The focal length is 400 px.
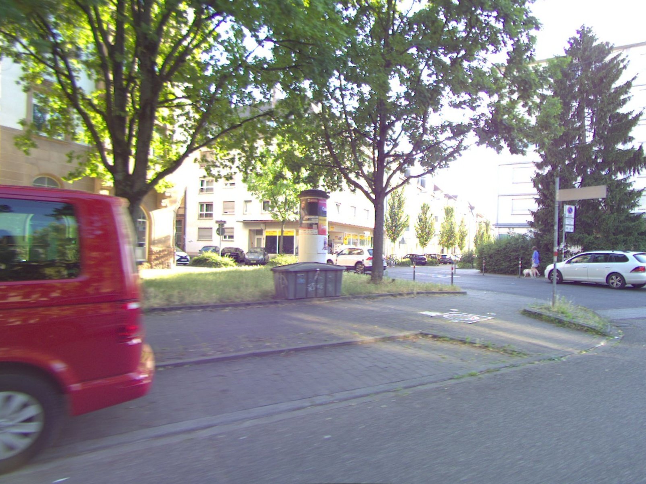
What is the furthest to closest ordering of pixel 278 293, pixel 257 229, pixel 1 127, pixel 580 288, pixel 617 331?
pixel 257 229, pixel 1 127, pixel 580 288, pixel 278 293, pixel 617 331

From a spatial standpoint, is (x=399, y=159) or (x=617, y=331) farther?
(x=399, y=159)

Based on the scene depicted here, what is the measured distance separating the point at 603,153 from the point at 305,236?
17149 mm

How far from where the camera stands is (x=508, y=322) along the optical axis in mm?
7619

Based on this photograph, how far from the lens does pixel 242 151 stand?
15.4 metres

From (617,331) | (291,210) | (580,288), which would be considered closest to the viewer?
(617,331)

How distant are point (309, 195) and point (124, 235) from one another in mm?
16137

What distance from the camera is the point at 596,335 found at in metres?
7.00

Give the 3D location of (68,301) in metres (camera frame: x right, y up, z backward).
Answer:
(-1.81, -0.41, -2.98)

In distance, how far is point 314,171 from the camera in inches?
704

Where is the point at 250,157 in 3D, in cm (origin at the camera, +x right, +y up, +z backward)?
(-276, 312, -1548)

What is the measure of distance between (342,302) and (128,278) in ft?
22.0

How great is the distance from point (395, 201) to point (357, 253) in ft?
66.2

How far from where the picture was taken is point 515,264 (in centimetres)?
2367

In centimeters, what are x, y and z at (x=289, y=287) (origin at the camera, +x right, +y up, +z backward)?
(-80, -105, -970)

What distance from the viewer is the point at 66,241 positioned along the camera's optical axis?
9.94ft

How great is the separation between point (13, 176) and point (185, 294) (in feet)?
40.6

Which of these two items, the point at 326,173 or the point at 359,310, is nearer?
the point at 359,310

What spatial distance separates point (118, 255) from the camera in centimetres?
322

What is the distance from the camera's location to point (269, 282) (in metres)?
12.3

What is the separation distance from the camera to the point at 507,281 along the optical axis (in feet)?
56.1

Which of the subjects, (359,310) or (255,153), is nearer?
(359,310)

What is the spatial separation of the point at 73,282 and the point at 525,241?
2465cm
